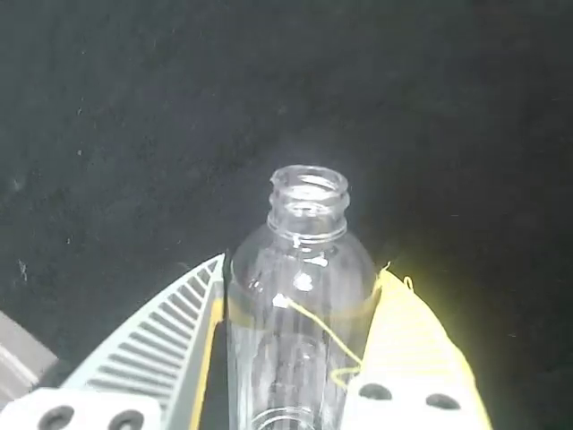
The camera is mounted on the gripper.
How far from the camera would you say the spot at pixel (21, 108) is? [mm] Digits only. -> 227
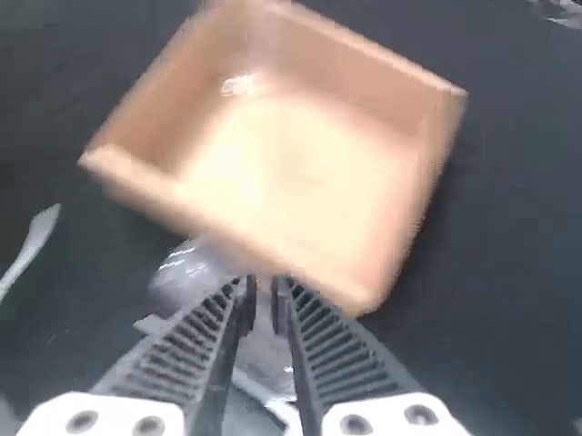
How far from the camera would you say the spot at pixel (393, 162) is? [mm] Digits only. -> 268
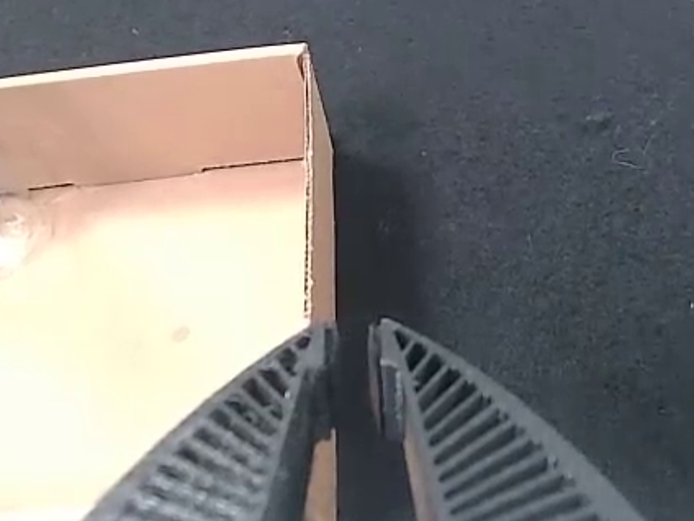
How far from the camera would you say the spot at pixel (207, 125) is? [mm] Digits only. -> 270
